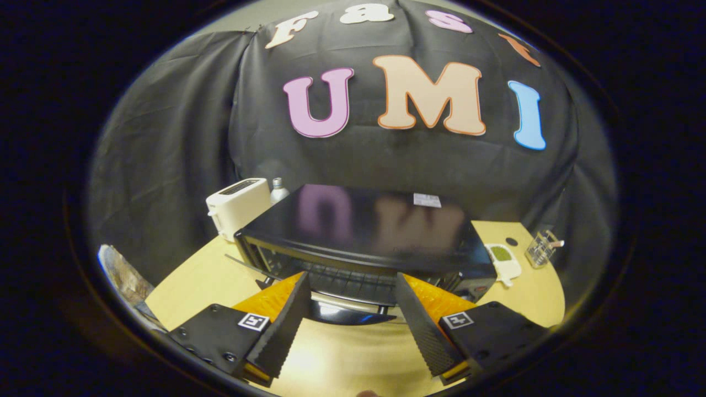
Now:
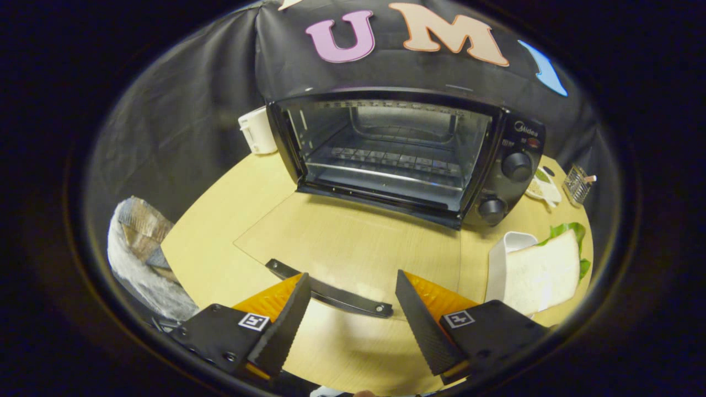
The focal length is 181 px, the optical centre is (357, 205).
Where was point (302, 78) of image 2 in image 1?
[273, 149]
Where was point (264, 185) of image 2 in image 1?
[234, 283]
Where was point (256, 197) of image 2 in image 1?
[228, 295]
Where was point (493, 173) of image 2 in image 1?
hidden
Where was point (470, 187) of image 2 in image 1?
hidden
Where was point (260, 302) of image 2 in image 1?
on the gripper
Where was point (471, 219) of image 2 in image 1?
hidden
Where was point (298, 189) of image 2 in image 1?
hidden
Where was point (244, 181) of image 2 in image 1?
[214, 271]
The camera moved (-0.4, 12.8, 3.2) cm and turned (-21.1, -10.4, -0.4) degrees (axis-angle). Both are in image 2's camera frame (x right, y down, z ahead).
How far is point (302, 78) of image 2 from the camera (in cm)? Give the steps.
In image 1: (273, 149)
Lens distortion: too large to triangulate
Depth ~ 58.0 cm
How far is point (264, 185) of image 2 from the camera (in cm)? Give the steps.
In image 1: (234, 283)
Lens distortion: too large to triangulate
Depth ~ 38.8 cm
